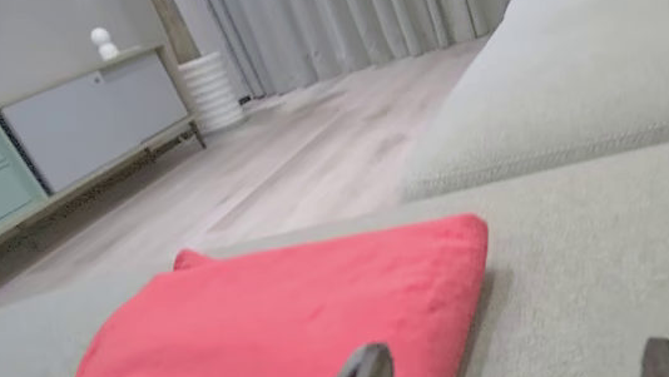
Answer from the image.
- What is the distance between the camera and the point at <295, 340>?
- ~24.3 cm.
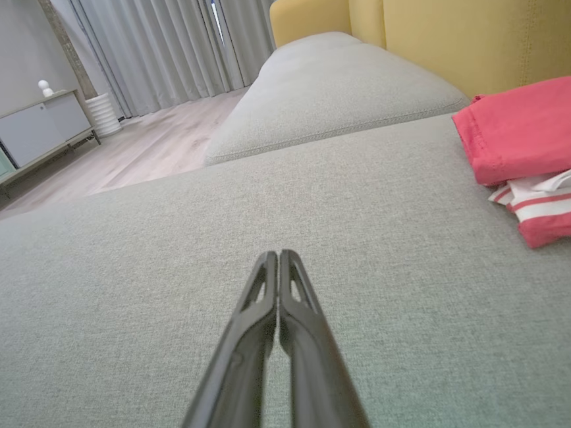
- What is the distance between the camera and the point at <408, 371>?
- ~15.6 cm.
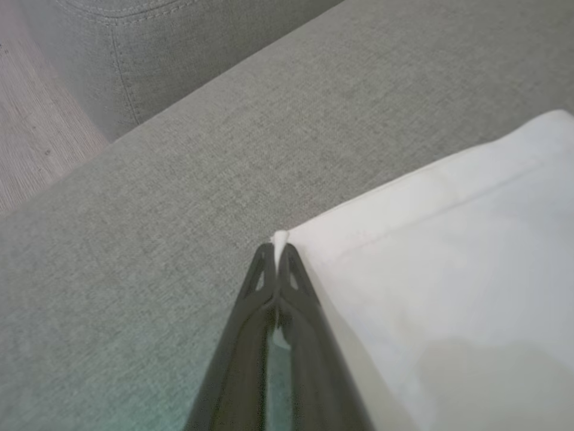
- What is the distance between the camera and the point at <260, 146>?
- ~13.3 cm.
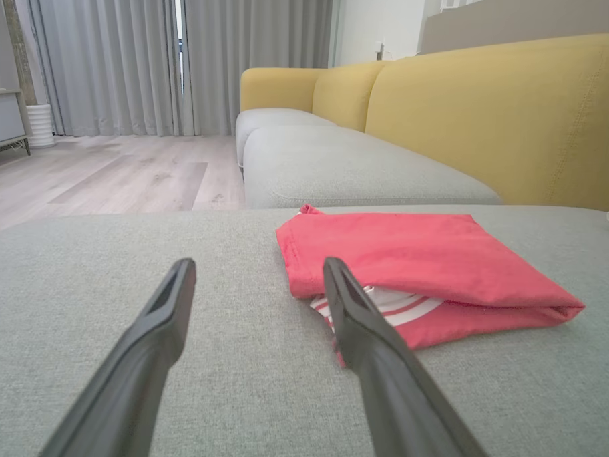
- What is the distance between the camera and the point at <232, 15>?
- ~316.0 cm.
